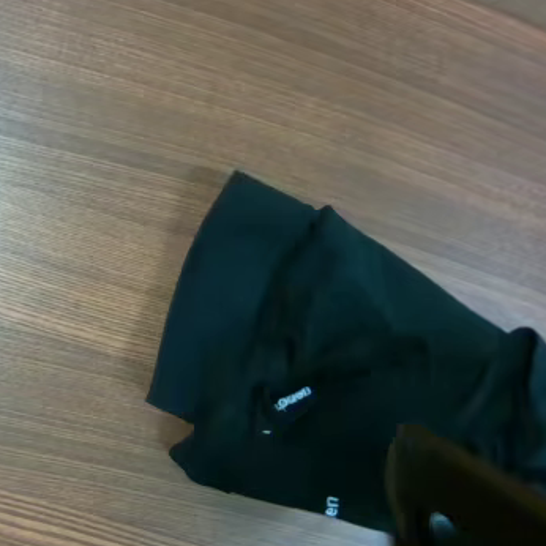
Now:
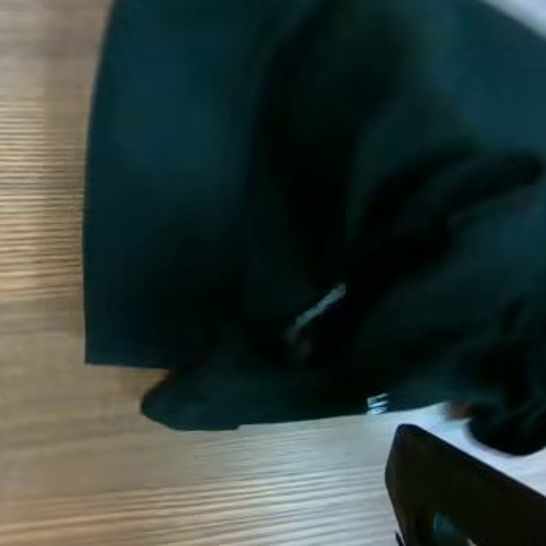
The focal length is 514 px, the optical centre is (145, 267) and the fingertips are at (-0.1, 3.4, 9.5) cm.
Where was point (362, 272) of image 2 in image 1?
[319, 381]
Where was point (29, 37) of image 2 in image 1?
[163, 221]
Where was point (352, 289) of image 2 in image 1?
[316, 394]
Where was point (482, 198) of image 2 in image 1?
[388, 358]
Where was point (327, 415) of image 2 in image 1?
[297, 505]
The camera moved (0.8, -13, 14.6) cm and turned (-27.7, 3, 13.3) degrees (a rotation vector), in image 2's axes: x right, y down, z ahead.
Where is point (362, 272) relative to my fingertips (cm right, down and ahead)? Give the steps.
Same point in image 1: (319, 381)
Lens distortion: small
Corrected for the turn = (319, 381) rotated by (27.7, -3, -13.3) degrees = (286, 88)
Disparity in y = 88 − 272 = -184 px
Pixels from centre = 88 − 267 = -179 px
Depth = (focal length × move down − pixels from centre × move ahead) ÷ disparity = (514 × (-13) − (-179) × 14.6) ÷ (-184) = (-6682 − (-2613.4)) ÷ (-184) = -4068.6 ÷ (-184) = 22.1 cm
Right of the camera = (x − centre x) × depth ÷ focal length = (362 − 145) × 22.1 ÷ 514 = 9.3 cm
Down from the camera = (y − centre y) × depth ÷ focal length = (272 − 267) × 22.1 ÷ 514 = 0.2 cm
Offset = (right, down, depth) − fingertips = (9.3, 0.2, 22.1) − (-0.1, 3.4, 9.5) = (9.4, -3.2, 12.6) cm
Between the fingers? no
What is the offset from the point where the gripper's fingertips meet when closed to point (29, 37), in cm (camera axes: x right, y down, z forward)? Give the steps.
Same point in image 1: (163, 221)
Lens distortion: small
Corrected for the turn = (163, 221) rotated by (27.7, -3, -13.3) degrees = (91, -62)
Disparity in y = -62 − 37 = -99 px
Pixels from centre = -62 − 267 = -329 px
Depth = (focal length × move down − pixels from centre × move ahead) ÷ disparity = (514 × (-13) − (-329) × 14.6) ÷ (-99) = (-6682 − (-4803.4)) ÷ (-99) = -1878.6 ÷ (-99) = 19.0 cm
Right of the camera = (x − centre x) × depth ÷ focal length = (29 − 145) × 19.0 ÷ 514 = -4.3 cm
Down from the camera = (y − centre y) × depth ÷ focal length = (37 − 267) × 19.0 ÷ 514 = -8.5 cm
Offset = (right, down, depth) − fingertips = (-4.3, -8.5, 19.0) − (-0.1, 3.4, 9.5) = (-4.2, -11.9, 9.5) cm
Between the fingers? no
